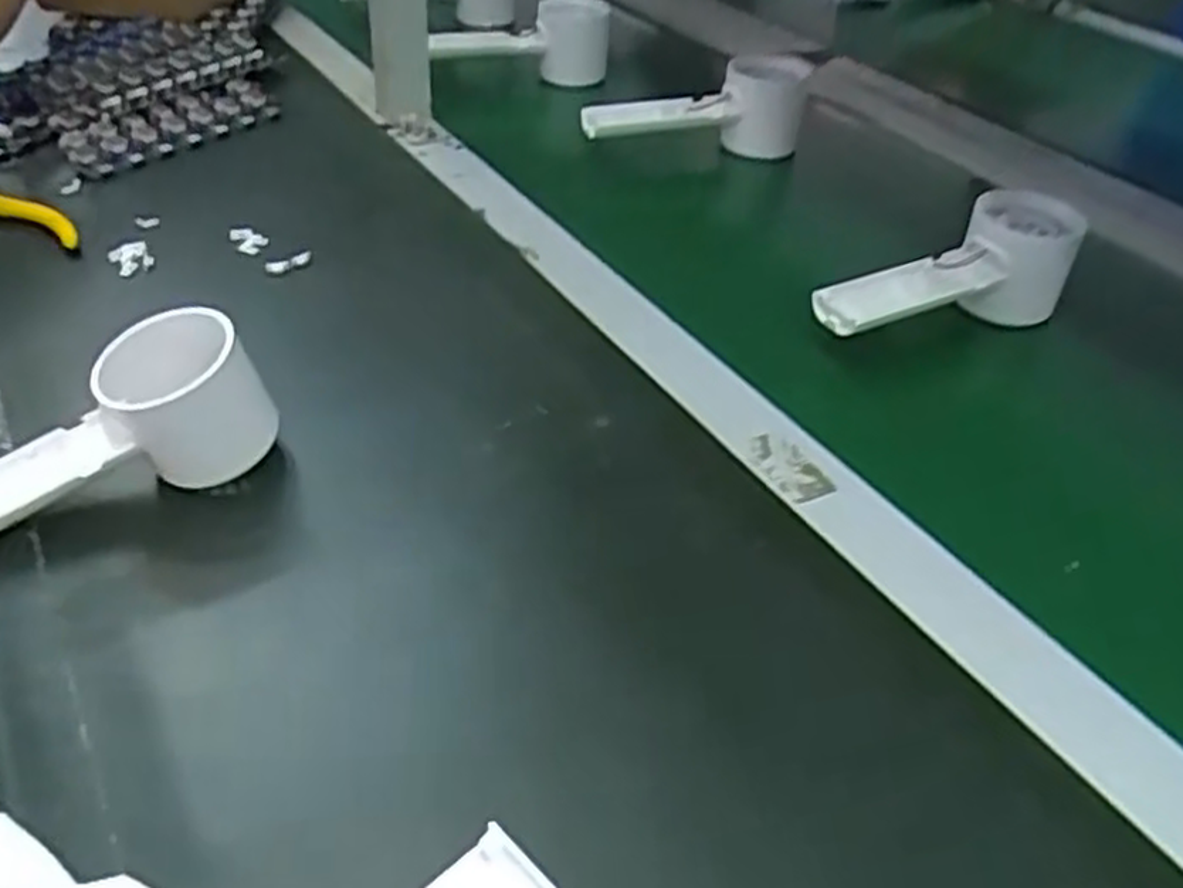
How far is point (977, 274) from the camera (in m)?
0.485
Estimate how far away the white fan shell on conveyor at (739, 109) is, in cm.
66.4
